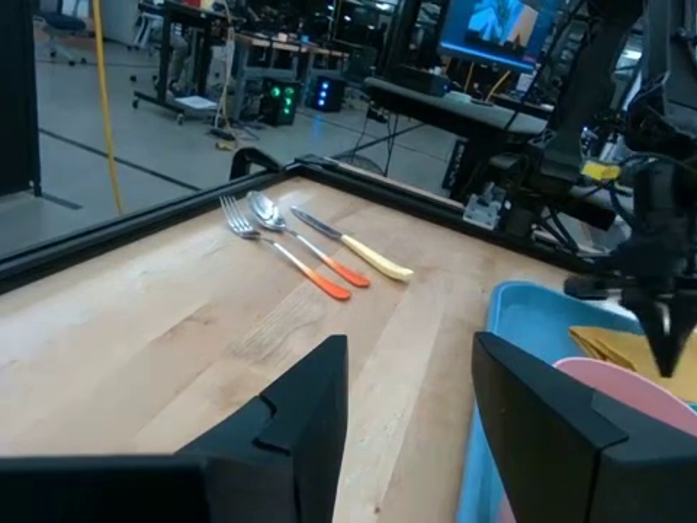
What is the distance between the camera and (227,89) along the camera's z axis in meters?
3.78

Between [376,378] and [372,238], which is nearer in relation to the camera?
[376,378]

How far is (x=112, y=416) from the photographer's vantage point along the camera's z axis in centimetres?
27.7

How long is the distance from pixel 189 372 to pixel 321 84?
456.1 centimetres

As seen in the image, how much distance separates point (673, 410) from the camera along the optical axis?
23.1 centimetres

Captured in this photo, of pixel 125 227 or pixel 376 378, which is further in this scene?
pixel 125 227

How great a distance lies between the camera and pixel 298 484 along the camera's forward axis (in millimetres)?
61

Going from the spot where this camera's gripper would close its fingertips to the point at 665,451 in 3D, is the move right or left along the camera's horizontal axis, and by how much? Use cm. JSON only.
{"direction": "right", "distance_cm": 2.5}

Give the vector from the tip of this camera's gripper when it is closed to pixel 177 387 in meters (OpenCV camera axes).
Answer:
(-0.125, 0.062, 0.201)

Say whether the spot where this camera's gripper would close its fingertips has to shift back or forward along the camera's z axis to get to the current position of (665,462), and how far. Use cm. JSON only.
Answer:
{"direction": "back", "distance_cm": 6.3}

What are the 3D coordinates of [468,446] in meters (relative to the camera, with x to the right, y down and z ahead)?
(0.083, 0.128, 0.321)

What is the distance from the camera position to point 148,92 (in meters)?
4.25

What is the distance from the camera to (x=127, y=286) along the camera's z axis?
1.286ft

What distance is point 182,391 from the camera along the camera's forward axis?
1.005 ft

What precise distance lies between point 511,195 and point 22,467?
2.442 ft

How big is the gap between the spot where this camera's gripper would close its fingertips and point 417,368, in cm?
29.2

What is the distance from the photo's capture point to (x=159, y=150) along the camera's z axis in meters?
3.32

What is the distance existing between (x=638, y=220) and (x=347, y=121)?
456.5 centimetres

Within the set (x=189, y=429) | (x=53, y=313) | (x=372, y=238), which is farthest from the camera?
(x=372, y=238)

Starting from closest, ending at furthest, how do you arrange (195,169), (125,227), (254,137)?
(125,227)
(195,169)
(254,137)

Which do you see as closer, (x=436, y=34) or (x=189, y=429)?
(x=189, y=429)

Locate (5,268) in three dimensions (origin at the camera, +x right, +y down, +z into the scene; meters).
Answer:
(-0.259, 0.005, 0.359)

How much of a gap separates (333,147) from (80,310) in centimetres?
359.8

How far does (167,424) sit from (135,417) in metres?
0.02

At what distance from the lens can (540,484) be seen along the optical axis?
7.2cm

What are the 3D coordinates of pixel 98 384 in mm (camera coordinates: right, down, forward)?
(-156, 76, 295)

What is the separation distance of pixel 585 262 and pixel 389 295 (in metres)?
0.39
